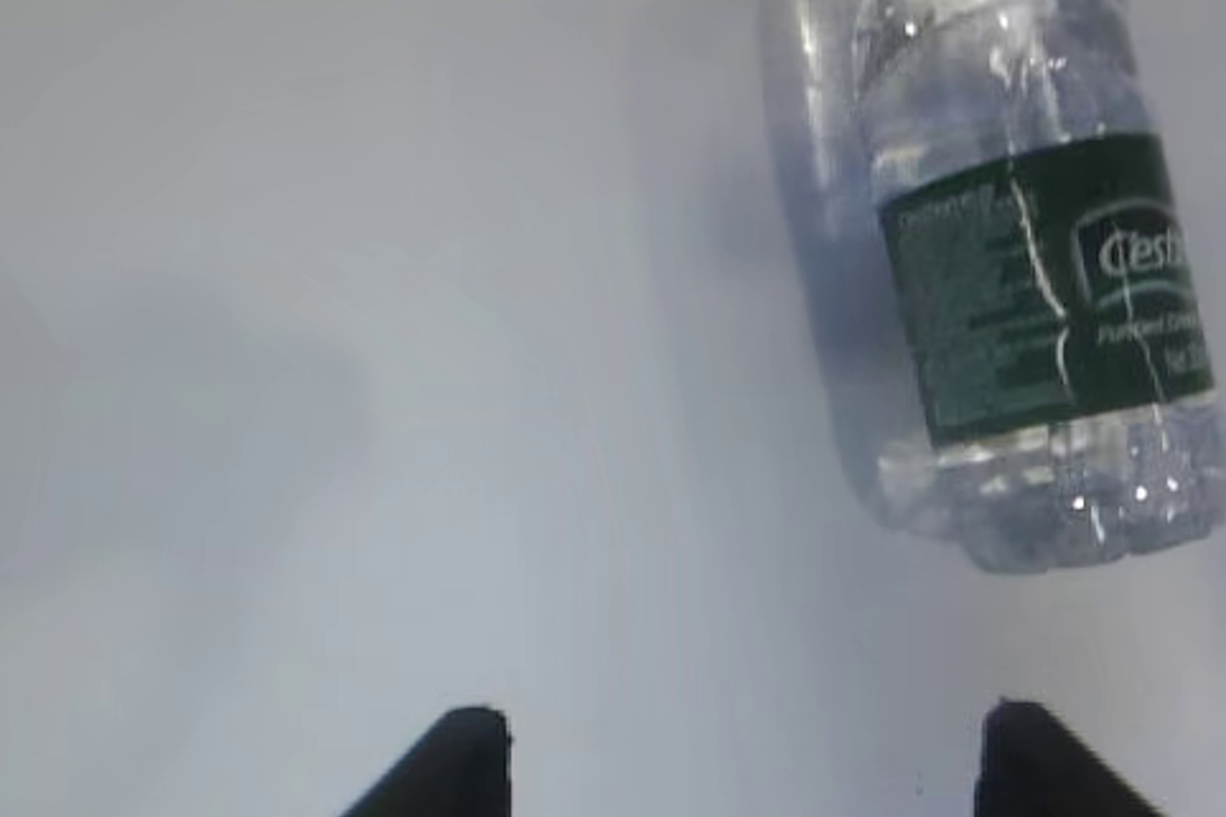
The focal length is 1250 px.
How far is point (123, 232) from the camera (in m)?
0.28
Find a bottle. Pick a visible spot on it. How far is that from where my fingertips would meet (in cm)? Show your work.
Where the fingertips would meet: at (743, 795), depth ≈ 12.0 cm
Bottle: at (1021, 194), depth ≈ 24.1 cm
Ahead = object depth - fingertip depth = 24.1 - 12.0 = 12.1 cm
Right of the fingertips ≈ 5.6 cm
Down from the fingertips ≈ -8.4 cm
Distance = √(ahead² + right² + down²) = √(12.1² + 5.6² + (-8.4)²) = 15.8 cm
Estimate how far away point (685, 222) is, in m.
0.29
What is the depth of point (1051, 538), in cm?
25.0
